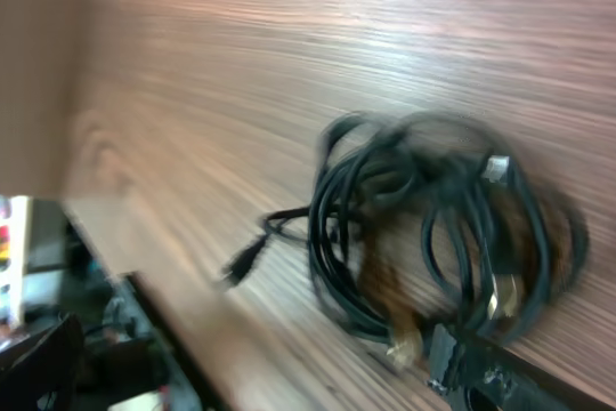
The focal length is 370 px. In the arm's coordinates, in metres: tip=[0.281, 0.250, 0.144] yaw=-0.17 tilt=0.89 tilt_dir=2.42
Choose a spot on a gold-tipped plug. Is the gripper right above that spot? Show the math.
Gold-tipped plug: pixel (505, 303)
Where the gripper would land: (465, 268)
Gap right in the image ≈ 0.021 m
Gap up in the image ≈ -0.014 m
Image right, in the arm's axes = (cos(yaw), sin(yaw)) = (cos(-0.17), sin(-0.17)) = (0.986, -0.169)
Image up, in the arm's axes = (-sin(yaw), cos(yaw)) = (0.169, 0.986)
Move = gap right * image right + gap up * image up = 0.021 * (0.986, -0.169) + (-0.014) * (0.169, 0.986) = (0.018, -0.017) m
Target = tip + move = (0.281, 0.250) + (0.018, -0.017) = (0.299, 0.233) m
Length of the move = sqrt(0.018^2 + (-0.017)^2) = 0.025 m
Lined up (within 0.02 m)? 0.025 >= 0.02, so no
